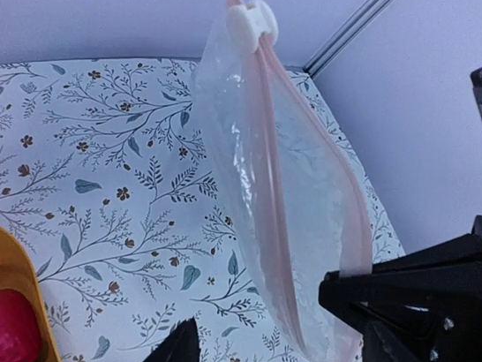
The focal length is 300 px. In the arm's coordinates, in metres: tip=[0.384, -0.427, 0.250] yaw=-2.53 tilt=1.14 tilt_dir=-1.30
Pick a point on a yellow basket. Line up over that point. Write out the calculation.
Yellow basket: pixel (24, 280)
Where the gripper would land: (143, 340)
Gap right in the image ≈ -0.129 m
Gap up in the image ≈ 0.026 m
Image right, in the arm's axes = (cos(yaw), sin(yaw)) = (cos(-2.53), sin(-2.53)) = (-0.819, -0.574)
Image up, in the arm's axes = (-sin(yaw), cos(yaw)) = (0.574, -0.819)
Move = gap right · image right + gap up · image up = -0.129 · (-0.819, -0.574) + 0.026 · (0.574, -0.819) = (0.121, 0.053) m
Goal = tip + move = (0.384, -0.427) + (0.121, 0.053) = (0.505, -0.374) m
Length of the move = √(0.121² + 0.053²) = 0.132 m
Lined up before the move (within 0.02 m)? 0.132 ≥ 0.02, so no
